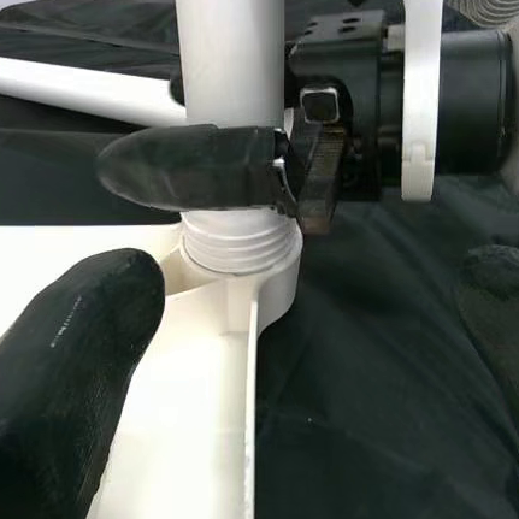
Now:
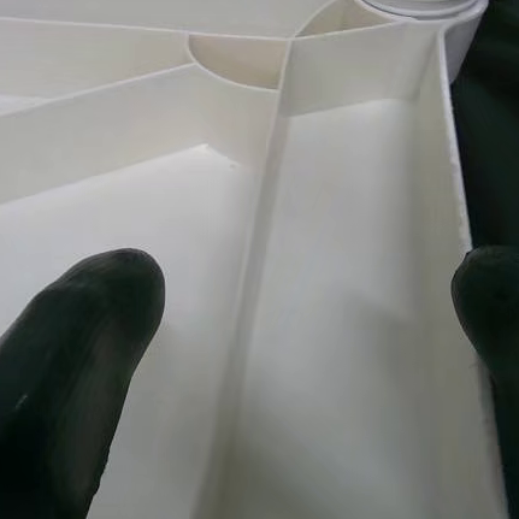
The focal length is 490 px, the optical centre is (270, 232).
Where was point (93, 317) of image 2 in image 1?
on the gripper
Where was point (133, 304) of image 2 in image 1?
on the gripper
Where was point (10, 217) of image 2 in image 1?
out of view
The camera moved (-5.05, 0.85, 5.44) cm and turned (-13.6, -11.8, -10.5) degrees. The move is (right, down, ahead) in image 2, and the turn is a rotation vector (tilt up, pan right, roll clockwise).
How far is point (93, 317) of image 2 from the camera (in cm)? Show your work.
Same point in image 1: it moves with the camera, so can't triangulate
Depth by eye ≈ 7.1 cm
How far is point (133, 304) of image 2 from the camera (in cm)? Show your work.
Same point in image 1: it moves with the camera, so can't triangulate
Depth by eye ≈ 8.4 cm
